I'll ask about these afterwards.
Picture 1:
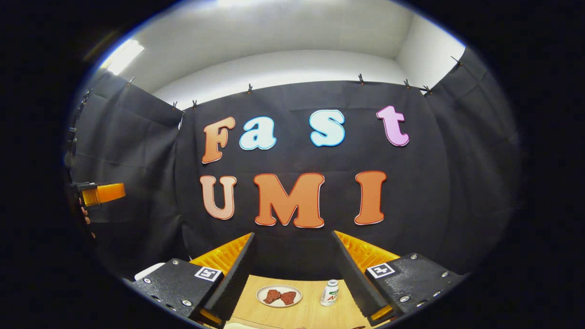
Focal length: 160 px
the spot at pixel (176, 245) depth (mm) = 751
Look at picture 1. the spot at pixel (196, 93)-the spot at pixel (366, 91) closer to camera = spot at pixel (366, 91)
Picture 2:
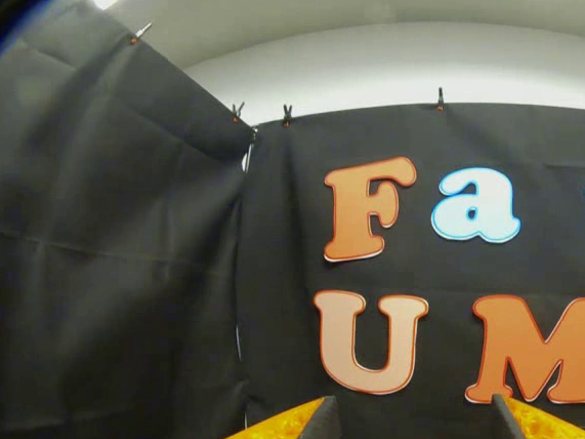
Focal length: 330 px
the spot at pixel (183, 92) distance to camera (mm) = 867
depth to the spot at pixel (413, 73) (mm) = 1264
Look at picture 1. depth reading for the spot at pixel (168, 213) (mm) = 800
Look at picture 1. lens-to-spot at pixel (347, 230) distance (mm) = 685
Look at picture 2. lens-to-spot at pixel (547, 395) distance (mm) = 483
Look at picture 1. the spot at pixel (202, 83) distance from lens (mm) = 1206
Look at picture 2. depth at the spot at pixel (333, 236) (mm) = 959
